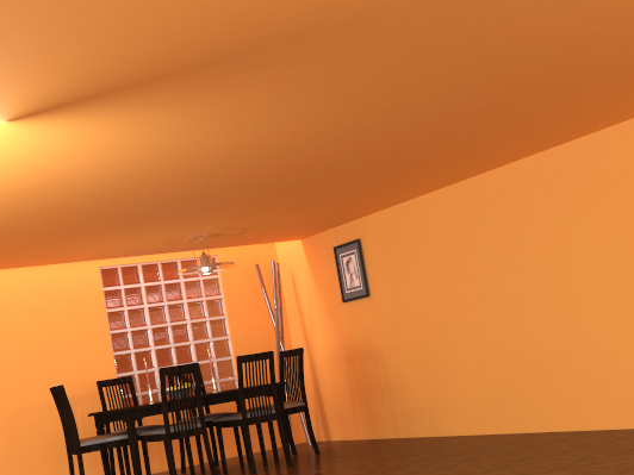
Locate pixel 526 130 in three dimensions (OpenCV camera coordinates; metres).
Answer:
(1.11, -0.57, 5.83)

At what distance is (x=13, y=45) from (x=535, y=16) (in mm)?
1770

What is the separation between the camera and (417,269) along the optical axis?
25.3 feet

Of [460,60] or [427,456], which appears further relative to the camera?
[427,456]

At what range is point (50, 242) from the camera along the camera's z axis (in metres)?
6.71

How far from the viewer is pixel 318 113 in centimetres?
457

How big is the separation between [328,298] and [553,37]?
192 inches

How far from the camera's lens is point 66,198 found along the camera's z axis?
5.38 meters

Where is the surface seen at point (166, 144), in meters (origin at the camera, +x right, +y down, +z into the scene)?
(-0.66, -0.40, 4.61)

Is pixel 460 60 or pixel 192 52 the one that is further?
pixel 460 60

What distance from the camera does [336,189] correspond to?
21.9ft

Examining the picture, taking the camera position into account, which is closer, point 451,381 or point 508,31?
point 508,31

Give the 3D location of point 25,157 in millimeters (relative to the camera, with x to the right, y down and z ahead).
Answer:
(-1216, -335, 4373)

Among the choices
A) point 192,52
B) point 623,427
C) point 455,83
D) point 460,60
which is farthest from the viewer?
point 623,427

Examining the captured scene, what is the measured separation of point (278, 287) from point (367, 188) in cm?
238

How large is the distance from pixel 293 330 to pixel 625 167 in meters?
3.81

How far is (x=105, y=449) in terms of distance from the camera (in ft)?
22.6

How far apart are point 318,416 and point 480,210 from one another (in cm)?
272

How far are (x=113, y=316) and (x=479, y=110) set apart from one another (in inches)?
168

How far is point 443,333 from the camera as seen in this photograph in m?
7.51

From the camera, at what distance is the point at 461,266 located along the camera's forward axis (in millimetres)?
7307

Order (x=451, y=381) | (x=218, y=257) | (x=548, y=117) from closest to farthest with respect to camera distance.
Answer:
1. (x=548, y=117)
2. (x=451, y=381)
3. (x=218, y=257)

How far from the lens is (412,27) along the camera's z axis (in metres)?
3.61
